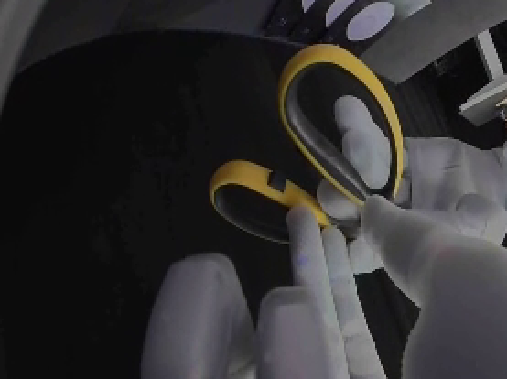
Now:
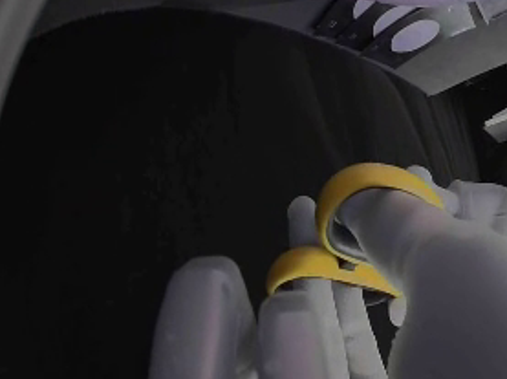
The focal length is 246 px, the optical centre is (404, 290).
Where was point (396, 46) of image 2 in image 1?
[352, 35]
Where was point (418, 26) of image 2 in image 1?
[371, 10]
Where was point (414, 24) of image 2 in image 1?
[367, 9]
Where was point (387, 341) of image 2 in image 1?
[379, 339]
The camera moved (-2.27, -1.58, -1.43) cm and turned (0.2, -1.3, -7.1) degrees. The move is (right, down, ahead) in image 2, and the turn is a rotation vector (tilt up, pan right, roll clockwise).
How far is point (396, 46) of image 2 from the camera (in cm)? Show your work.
Same point in image 1: (352, 35)
Lens distortion: too large to triangulate
Depth ≈ 32.2 cm
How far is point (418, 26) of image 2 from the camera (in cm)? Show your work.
Same point in image 1: (371, 10)
Lens distortion: too large to triangulate
Depth ≈ 28.7 cm
